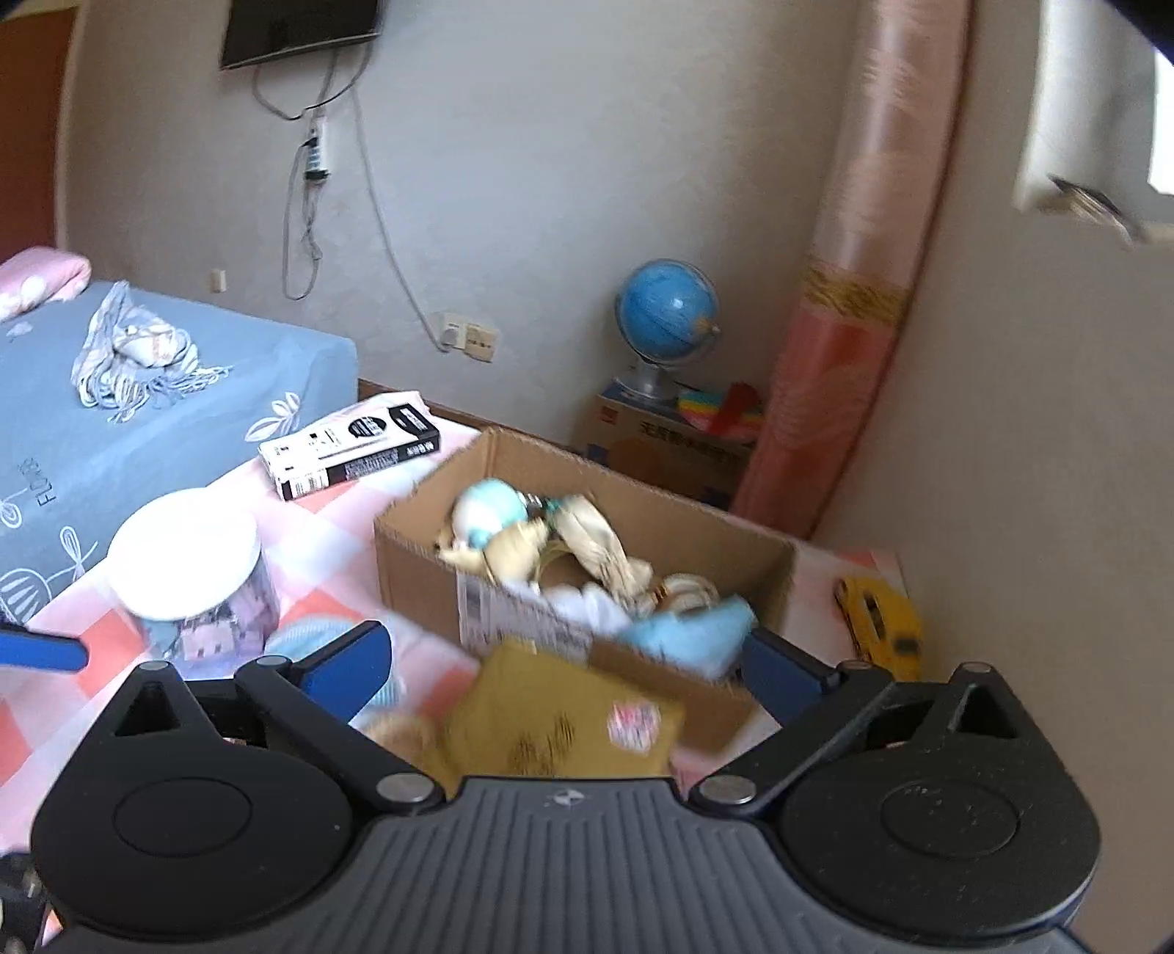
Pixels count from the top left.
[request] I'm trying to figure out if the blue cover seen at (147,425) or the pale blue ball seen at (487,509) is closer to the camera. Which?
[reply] pale blue ball
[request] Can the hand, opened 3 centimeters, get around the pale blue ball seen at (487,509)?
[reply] No
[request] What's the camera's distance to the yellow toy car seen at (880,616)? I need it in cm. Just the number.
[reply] 34.0
